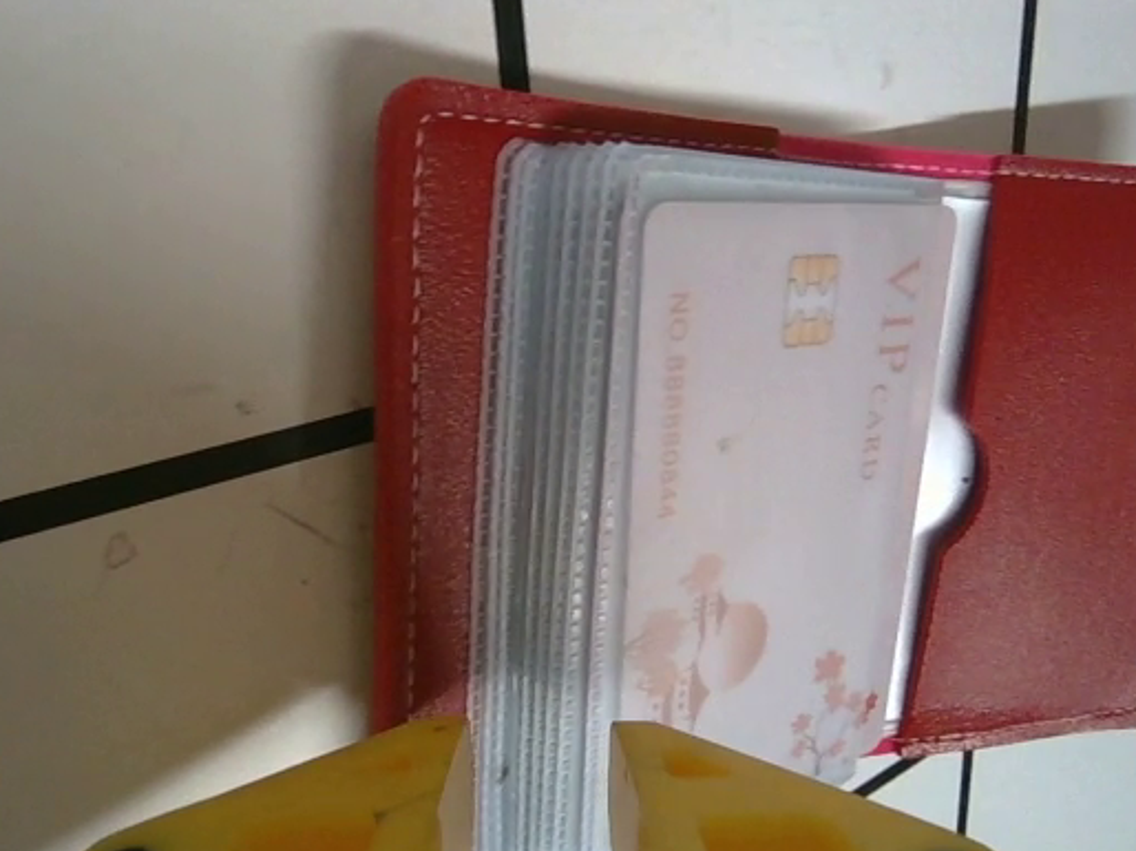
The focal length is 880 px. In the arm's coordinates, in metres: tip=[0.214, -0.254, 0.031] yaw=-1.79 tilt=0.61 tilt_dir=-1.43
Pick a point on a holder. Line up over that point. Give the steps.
Holder: at (1086, 460)
Spot straight below the gripper: (483, 708)
Gap right in the picture ≈ 0.115 m
Gap up in the picture ≈ 0.015 m
Picture right, in the arm's axes = (cos(yaw), sin(yaw)) = (cos(-1.79), sin(-1.79)) = (-0.217, -0.976)
Picture up, in the arm's axes = (-sin(yaw), cos(yaw)) = (0.976, -0.217)
Move = gap right · picture right + gap up · picture up = 0.115 · (-0.217, -0.976) + 0.015 · (0.976, -0.217) = (-0.010, -0.115) m
Target = tip + move = (0.214, -0.254) + (-0.010, -0.115) = (0.204, -0.369) m
Distance to move = √((-0.010)² + (-0.115)²) = 0.115 m
Lined up already (within 0.02 m)? 0.115 ≥ 0.02, so no
